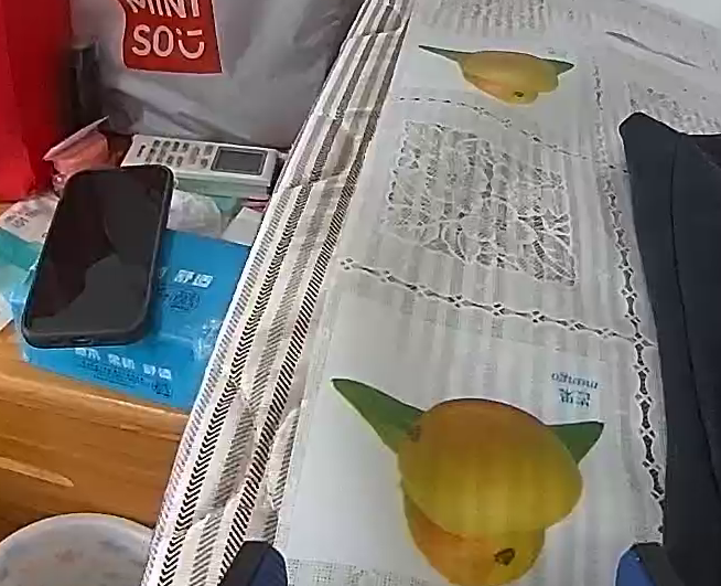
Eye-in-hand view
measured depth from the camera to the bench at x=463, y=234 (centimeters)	25
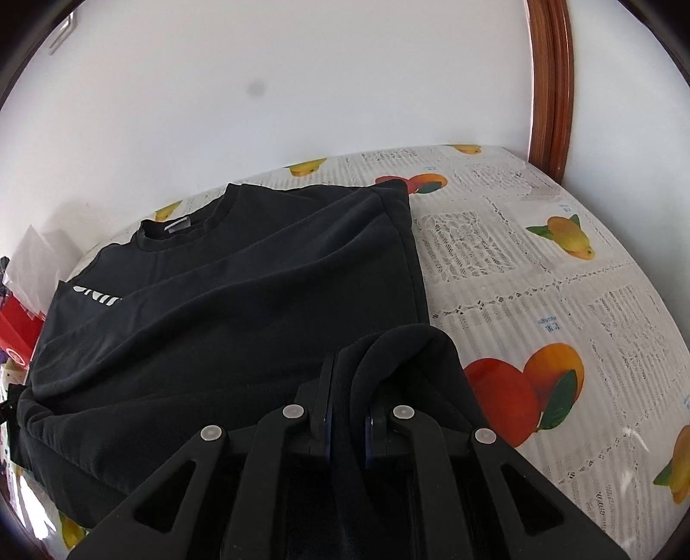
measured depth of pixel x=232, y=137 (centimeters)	30
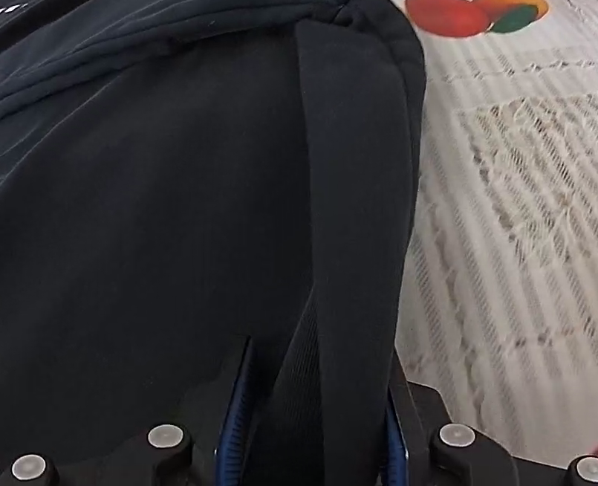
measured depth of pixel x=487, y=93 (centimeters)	17
